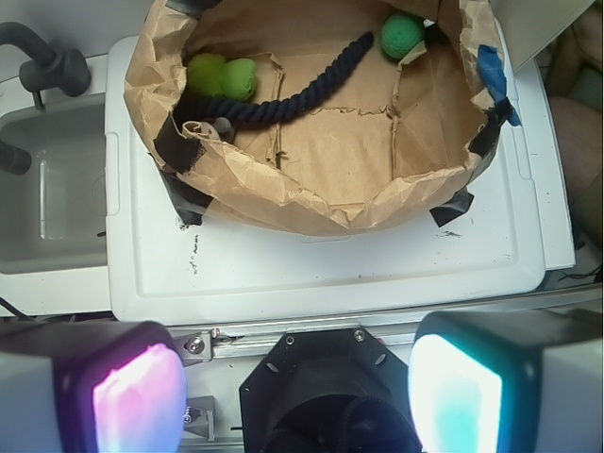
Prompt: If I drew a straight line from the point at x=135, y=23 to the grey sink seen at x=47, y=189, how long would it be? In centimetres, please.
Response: 23.4 centimetres

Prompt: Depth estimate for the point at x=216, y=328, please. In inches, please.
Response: 11.1 inches

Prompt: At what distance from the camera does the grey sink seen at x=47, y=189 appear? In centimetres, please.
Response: 37.8 centimetres

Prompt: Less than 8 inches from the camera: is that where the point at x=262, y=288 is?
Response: no

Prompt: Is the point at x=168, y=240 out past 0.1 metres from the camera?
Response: yes

